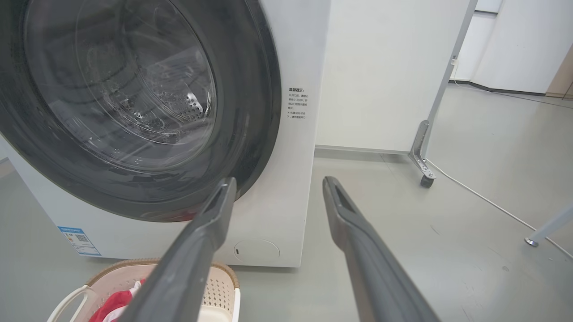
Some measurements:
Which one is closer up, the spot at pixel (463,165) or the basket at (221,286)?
the basket at (221,286)
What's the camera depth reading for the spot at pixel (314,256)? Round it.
62 cm
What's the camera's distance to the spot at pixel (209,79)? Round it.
33 cm
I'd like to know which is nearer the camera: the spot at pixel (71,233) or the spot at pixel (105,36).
the spot at pixel (105,36)
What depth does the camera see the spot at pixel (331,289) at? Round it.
54 cm
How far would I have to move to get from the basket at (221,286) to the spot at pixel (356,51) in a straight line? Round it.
86 cm
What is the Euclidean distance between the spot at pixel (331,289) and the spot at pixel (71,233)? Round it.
64 cm
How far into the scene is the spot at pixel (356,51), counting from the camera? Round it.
79 cm
